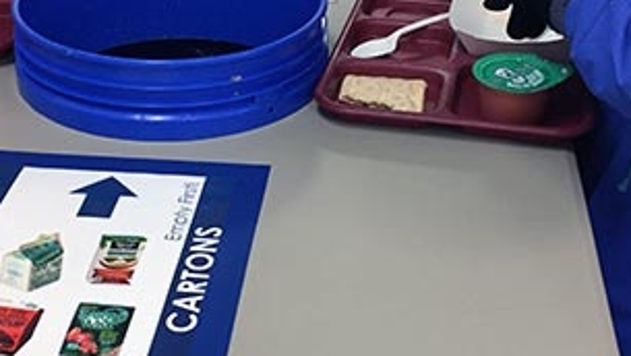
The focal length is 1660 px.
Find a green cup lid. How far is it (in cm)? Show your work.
Location: (520, 73)
Endpoints: (472, 71), (572, 73)
Size in the image = sqrt((572 - 472)^2 + (73 - 71)^2) = 100 px
Physical size: about 9.8 cm
Distance = focal length * physical size / size in the image = 1660 * 9.8 / 100 = 162.7 cm
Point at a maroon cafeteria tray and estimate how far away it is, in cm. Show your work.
Location: (433, 65)
Endpoints: (346, 23), (582, 133)
Size in the image = sqrt((582 - 346)^2 + (133 - 23)^2) = 260 px
Physical size: about 27.0 cm
Distance = focal length * physical size / size in the image = 1660 * 27.0 / 260 = 172.4 cm
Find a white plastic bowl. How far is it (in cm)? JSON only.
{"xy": [493, 21], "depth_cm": 178.1}
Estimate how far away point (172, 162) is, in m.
1.598
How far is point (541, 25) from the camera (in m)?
1.705
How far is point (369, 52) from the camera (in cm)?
173.0
